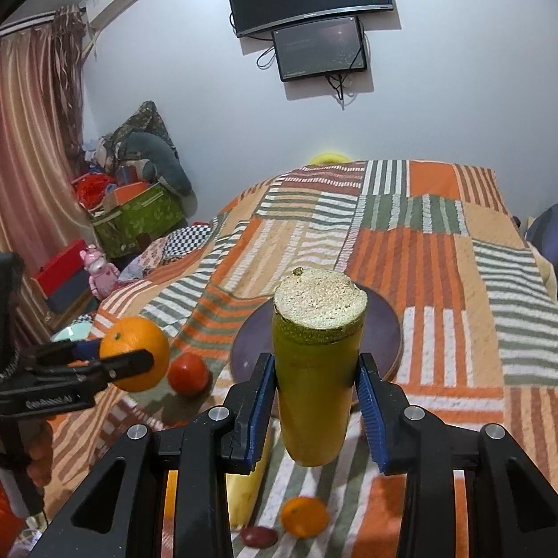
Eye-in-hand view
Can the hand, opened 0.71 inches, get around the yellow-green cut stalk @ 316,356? no
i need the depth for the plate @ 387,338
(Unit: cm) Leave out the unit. 27.5
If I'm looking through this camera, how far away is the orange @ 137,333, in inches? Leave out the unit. 7.2
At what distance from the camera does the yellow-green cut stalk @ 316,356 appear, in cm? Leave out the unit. 8.8
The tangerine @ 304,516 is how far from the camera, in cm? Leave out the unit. 14.4
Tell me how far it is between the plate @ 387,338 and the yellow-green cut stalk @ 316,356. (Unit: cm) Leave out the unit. 20.4
